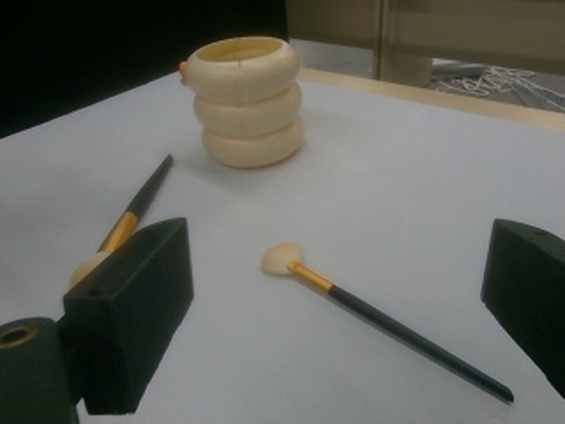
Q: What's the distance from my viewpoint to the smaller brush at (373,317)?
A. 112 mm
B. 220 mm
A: B
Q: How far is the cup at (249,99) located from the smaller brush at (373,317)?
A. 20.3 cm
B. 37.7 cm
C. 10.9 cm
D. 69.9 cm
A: A
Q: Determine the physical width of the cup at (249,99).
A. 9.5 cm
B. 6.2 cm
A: A
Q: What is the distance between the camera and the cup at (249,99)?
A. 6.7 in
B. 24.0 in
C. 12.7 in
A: C
